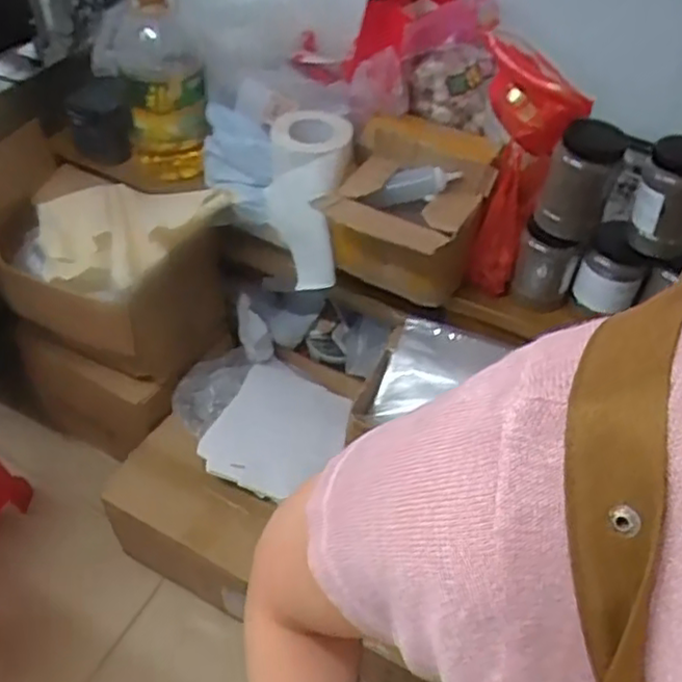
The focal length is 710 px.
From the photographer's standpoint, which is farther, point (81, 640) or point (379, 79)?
point (81, 640)

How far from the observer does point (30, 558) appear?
5.132ft

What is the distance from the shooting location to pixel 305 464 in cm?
143.9

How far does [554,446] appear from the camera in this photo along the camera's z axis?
0.227m

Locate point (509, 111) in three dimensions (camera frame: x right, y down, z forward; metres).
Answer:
(0.253, -0.343, 1.065)

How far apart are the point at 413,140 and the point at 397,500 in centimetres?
89.6

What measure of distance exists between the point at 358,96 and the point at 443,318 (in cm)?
38.6

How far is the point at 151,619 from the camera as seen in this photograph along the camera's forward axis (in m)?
1.447

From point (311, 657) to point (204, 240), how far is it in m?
0.991

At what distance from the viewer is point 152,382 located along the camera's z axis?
1.509 meters

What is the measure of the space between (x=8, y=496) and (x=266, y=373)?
670mm

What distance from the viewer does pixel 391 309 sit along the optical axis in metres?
1.301

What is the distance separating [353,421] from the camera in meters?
1.103

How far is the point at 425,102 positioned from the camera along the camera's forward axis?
1.206 metres

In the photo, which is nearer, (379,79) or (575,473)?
(575,473)

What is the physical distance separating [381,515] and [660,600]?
0.099 metres

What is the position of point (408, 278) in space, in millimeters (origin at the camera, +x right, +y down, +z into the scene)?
(106, -99, 1123)

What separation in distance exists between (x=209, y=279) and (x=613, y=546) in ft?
4.283

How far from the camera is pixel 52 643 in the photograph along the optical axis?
1.515m

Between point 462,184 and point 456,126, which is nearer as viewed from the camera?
point 462,184

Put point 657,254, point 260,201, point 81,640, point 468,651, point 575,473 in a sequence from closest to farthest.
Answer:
point 575,473, point 468,651, point 657,254, point 260,201, point 81,640

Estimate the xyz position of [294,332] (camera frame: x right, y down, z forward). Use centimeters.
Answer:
(-10.5, -2.0, 161.2)

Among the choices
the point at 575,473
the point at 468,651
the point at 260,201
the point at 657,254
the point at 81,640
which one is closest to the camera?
the point at 575,473
